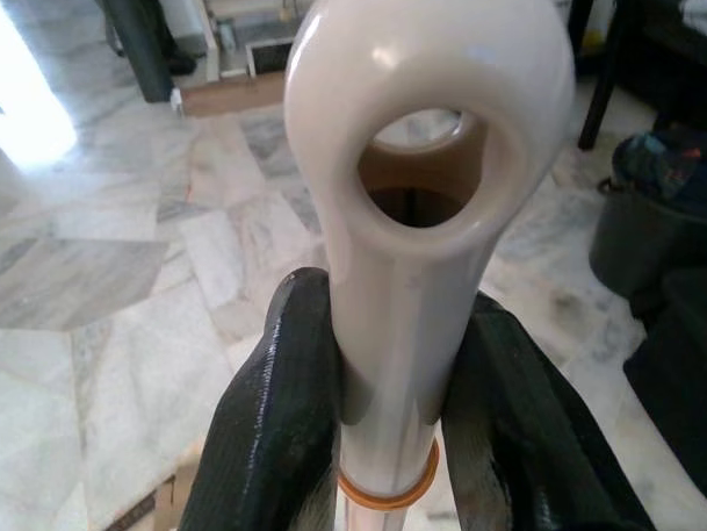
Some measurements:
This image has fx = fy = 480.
- What's the distance from my viewpoint to the point at [20, 417]? Tell me briefly.
- The depth is 92.0 cm.
- How long would a straight line from the point at [20, 417] to the point at [204, 309] be? Tell me briefly.
- I'd say 40.1 cm.
- Say how far the point at [584, 356] is from the point at [24, 349]. Tell me briefly.
- Around 117.0 cm.
